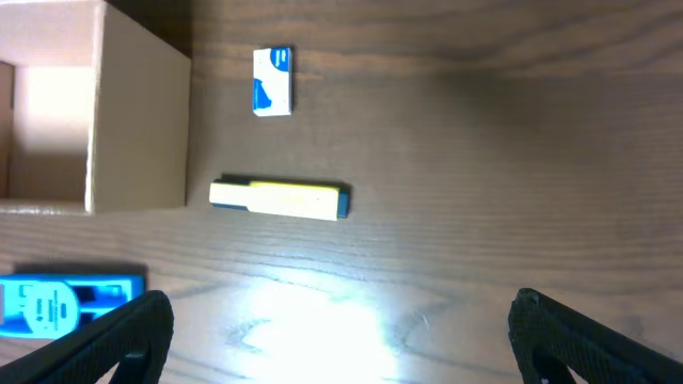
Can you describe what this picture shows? A wooden surface seen from above holds an open box, a bright blue plastic item and two small items with blue and white on them, with dark gripper fingers at the bottom edge.
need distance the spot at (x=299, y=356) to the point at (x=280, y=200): about 13.5cm
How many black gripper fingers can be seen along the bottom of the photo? Two fingers
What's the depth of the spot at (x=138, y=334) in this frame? about 8.0cm
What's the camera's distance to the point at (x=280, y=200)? about 28.3cm
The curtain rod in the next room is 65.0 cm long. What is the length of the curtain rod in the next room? The curtain rod is 65.0 cm long.
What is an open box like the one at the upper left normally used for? It is normally used for holding or storing things.
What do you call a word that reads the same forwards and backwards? A palindrome
